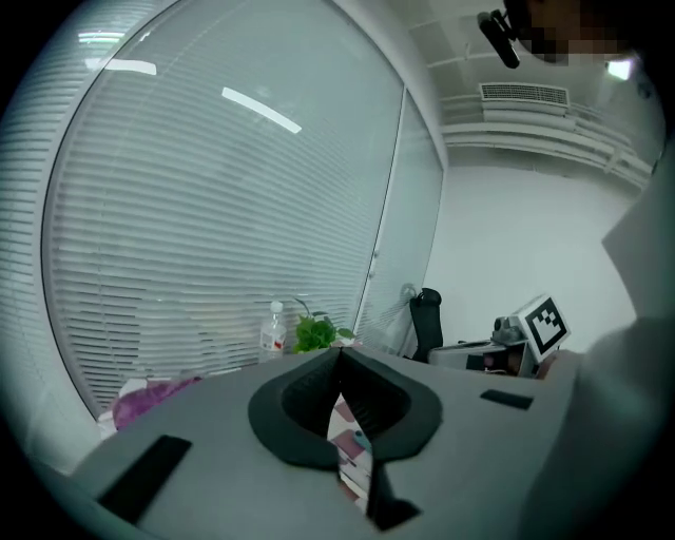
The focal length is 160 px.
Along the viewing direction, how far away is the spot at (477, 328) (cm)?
That's 124cm.
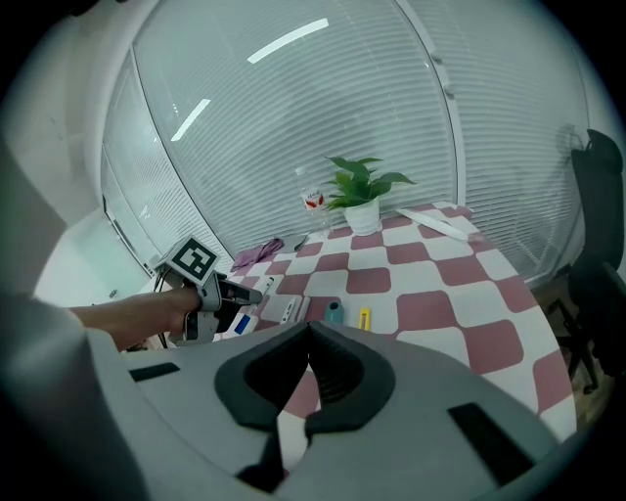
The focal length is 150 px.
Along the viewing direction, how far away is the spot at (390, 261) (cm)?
That's 29cm.
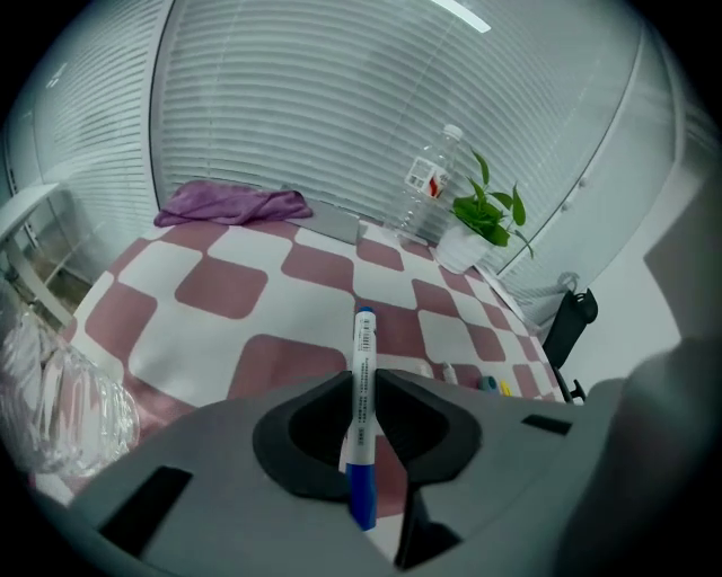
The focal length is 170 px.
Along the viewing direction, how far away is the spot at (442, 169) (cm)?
That's 22cm.
